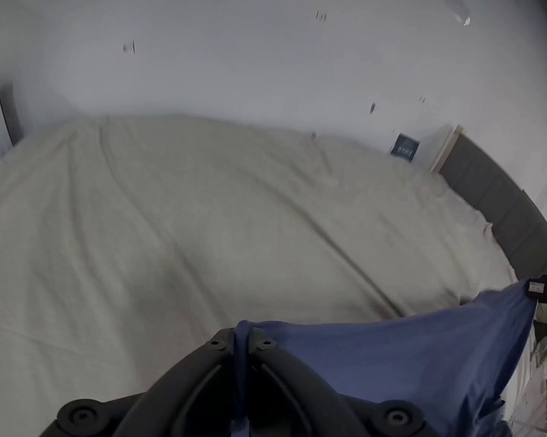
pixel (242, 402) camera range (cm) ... 8
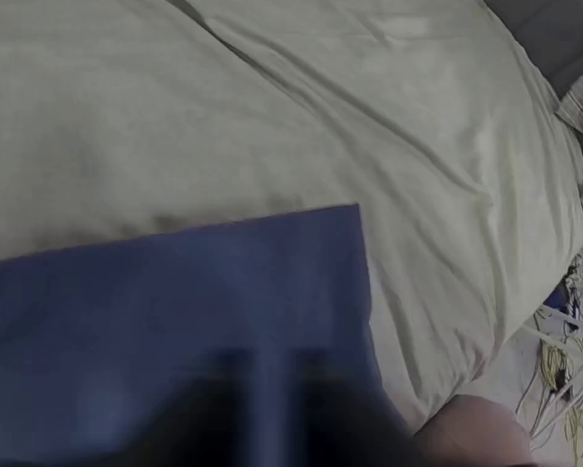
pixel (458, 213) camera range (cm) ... 35
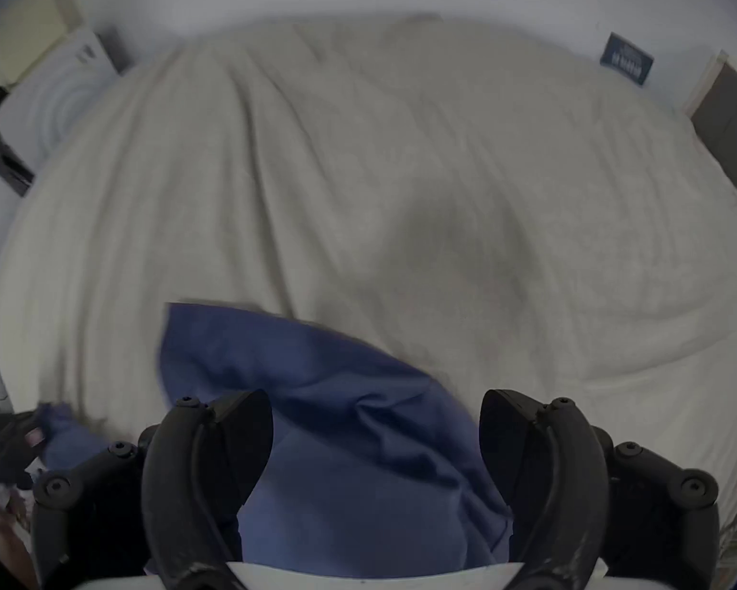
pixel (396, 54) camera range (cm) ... 29
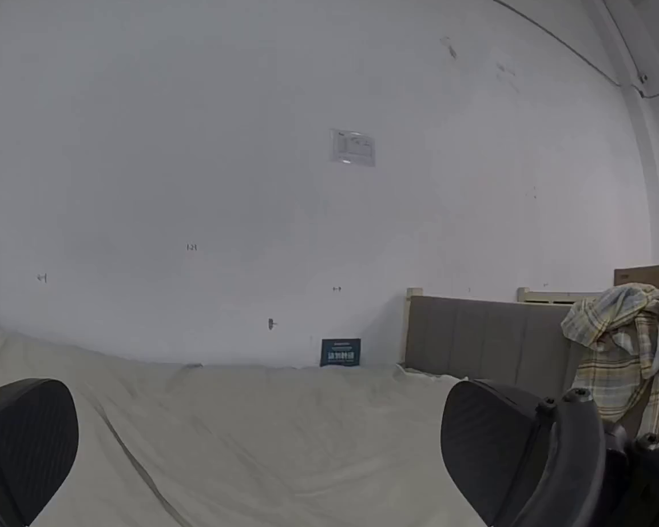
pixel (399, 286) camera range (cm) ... 149
